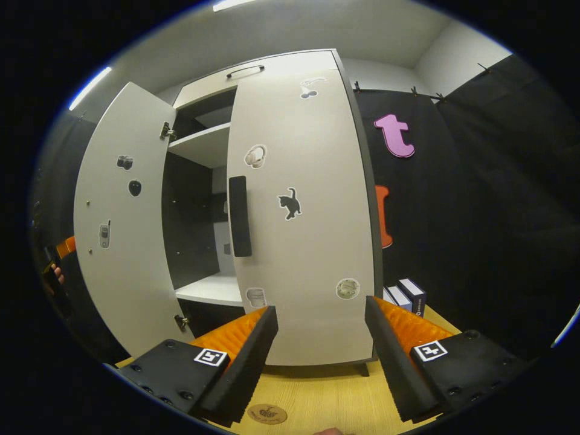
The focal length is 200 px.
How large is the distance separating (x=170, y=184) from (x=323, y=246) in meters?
0.473

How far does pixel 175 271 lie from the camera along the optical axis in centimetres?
46.2

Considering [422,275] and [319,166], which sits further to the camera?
[422,275]

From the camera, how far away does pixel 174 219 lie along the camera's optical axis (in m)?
0.495

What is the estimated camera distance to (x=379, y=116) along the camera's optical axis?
2.631ft

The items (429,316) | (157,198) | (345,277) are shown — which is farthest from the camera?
(429,316)

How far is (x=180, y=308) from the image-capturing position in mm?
424

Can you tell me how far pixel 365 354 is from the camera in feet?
1.046

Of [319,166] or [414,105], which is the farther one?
[414,105]

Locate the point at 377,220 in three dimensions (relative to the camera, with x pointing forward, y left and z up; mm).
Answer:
(322, -158, -5)

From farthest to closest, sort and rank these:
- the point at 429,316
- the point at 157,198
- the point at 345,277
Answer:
the point at 429,316 > the point at 157,198 > the point at 345,277

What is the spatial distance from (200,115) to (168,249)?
0.515 metres

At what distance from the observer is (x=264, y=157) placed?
35.7cm

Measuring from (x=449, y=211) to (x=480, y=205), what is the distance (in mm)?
190

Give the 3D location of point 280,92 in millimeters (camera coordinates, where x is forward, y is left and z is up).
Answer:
(364, 35, 332)

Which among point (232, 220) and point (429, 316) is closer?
point (232, 220)

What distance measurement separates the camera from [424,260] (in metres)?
0.739

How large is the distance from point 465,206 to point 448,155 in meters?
0.315

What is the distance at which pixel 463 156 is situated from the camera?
2.112 ft

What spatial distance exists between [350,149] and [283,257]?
0.263m

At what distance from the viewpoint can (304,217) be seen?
341 mm

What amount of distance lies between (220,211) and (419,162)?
94.7cm

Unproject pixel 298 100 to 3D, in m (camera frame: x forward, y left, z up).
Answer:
(0.354, -0.008, 0.294)
